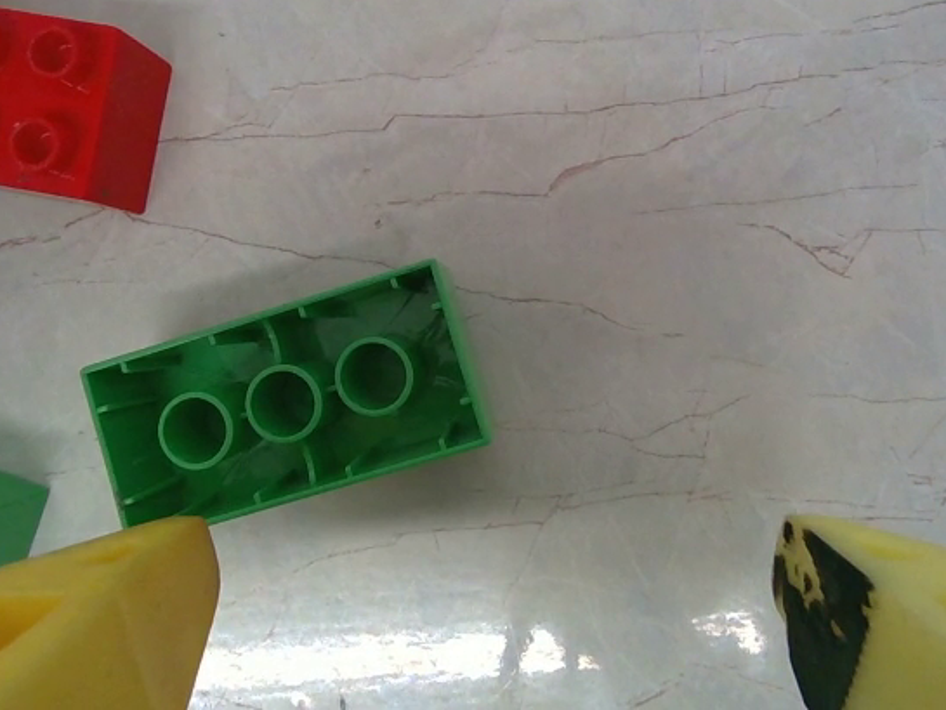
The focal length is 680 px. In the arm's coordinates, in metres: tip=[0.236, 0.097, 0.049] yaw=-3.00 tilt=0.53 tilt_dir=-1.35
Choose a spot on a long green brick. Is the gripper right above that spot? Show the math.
Long green brick: pixel (283, 389)
Spot straight below the gripper: (503, 492)
Error right in the picture ≈ -0.037 m
Error up in the picture ≈ 0.020 m
Picture right, in the arm's axes = (cos(yaw), sin(yaw)) = (cos(-3.00), sin(-3.00)) = (-0.990, -0.141)
Picture up, in the arm's axes = (-sin(yaw), cos(yaw)) = (0.141, -0.990)
Move = error right × picture right + error up × picture up = -0.037 × (-0.990, -0.141) + 0.020 × (0.141, -0.990) = (0.039, -0.015) m
New position = tip + move = (0.236, 0.097) + (0.039, -0.015) = (0.275, 0.082) m
Distance to move = √(0.039² + (-0.015)²) = 0.042 m
Lined up (within 0.02 m)? 0.042 ≥ 0.02, so no
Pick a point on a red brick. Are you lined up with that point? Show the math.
Red brick: pixel (40, 94)
Spot straight below the gripper: (503, 492)
Error right in the picture ≈ -0.080 m
Error up in the picture ≈ 0.073 m
Picture right, in the arm's axes = (cos(yaw), sin(yaw)) = (cos(-3.00), sin(-3.00)) = (-0.990, -0.141)
Picture up, in the arm's axes = (-sin(yaw), cos(yaw)) = (0.141, -0.990)
Move = error right × picture right + error up × picture up = -0.080 × (-0.990, -0.141) + 0.073 × (0.141, -0.990) = (0.089, -0.061) m
New position = tip + move = (0.236, 0.097) + (0.089, -0.061) = (0.325, 0.036) m
Distance to move = √(0.089² + (-0.061)²) = 0.108 m
Lined up (within 0.02 m)? 0.108 ≥ 0.02, so no
